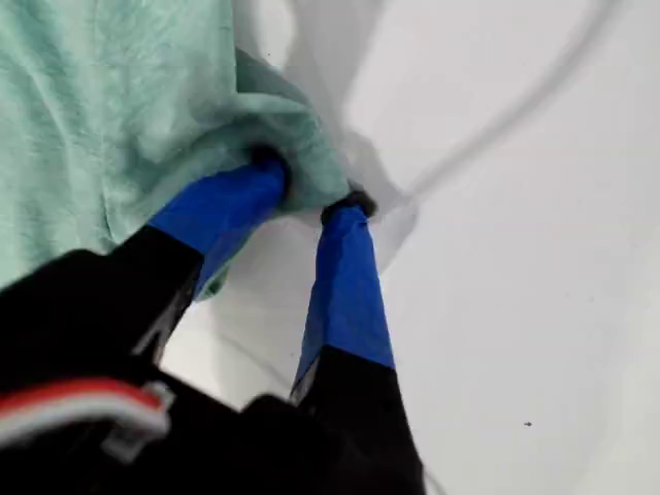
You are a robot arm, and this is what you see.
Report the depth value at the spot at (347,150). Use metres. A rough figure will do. 0.17
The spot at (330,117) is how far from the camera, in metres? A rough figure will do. 0.17
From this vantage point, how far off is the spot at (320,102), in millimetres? 166
